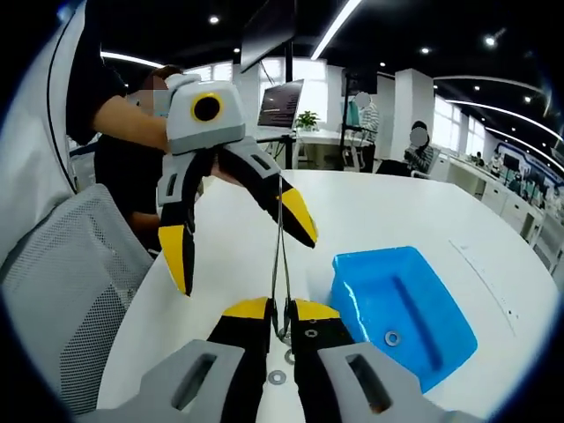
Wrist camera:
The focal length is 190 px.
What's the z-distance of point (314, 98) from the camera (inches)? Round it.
It's roughly 143 inches from the lens.
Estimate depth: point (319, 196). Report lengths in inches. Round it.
I'd estimate 18 inches.
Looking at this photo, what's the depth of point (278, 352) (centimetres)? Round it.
Depth: 14 centimetres.
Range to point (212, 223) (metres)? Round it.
Around 0.34 metres.
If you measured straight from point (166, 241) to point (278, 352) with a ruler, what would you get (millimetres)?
Just about 140 millimetres.
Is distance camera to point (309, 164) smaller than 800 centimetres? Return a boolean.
true
